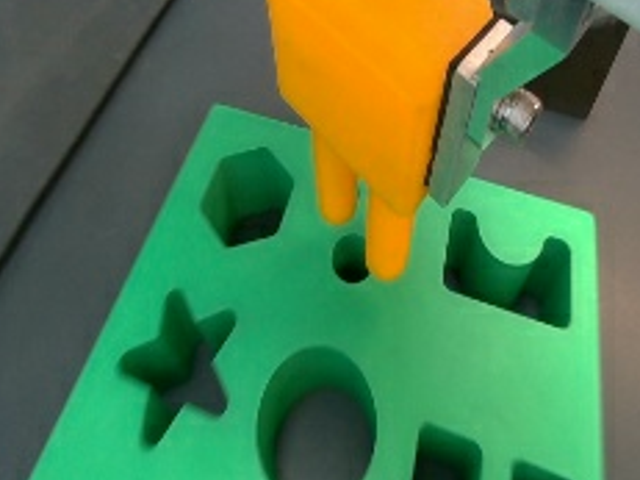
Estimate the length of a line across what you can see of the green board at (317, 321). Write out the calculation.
Actual size ≈ 23.5 cm
Edges: (109, 321), (597, 321)
Apparent size = 597 - 109 = 488 px
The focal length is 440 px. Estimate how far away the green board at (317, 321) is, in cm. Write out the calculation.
Depth = focal length × actual size / apparent size = 440 × 23.5 / 488 = 21.2 cm
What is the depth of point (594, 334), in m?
0.20
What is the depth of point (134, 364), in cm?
21.1
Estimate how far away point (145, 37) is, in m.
0.38
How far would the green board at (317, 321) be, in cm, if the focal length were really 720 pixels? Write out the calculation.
Depth = focal length × actual size / apparent size = 720 × 23.5 / 488 = 34.7 cm
